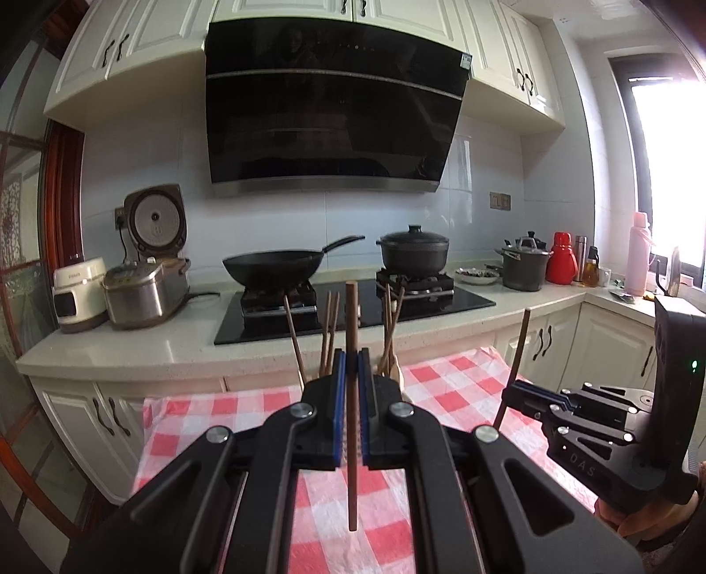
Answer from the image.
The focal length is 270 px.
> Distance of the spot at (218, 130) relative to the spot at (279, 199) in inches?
14.9 inches
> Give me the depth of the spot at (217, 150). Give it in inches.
28.8 inches
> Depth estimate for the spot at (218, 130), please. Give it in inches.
26.9 inches
